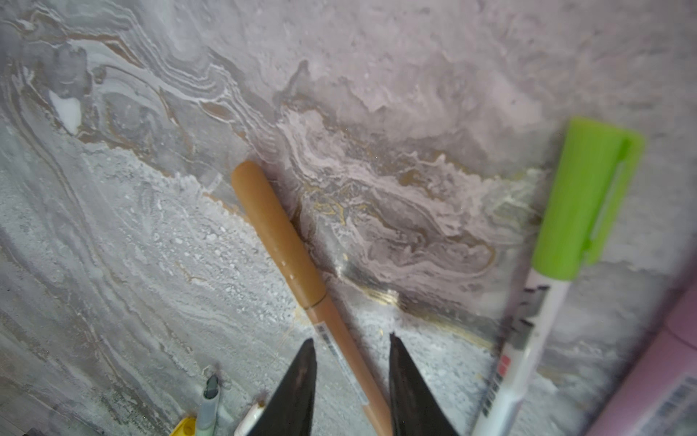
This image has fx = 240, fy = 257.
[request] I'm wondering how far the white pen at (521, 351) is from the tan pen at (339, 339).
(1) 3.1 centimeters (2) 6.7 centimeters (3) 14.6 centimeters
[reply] (2) 6.7 centimeters
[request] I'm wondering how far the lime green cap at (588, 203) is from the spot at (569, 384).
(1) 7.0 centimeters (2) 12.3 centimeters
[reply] (1) 7.0 centimeters
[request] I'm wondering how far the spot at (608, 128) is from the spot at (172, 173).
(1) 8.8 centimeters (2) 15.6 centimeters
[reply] (2) 15.6 centimeters
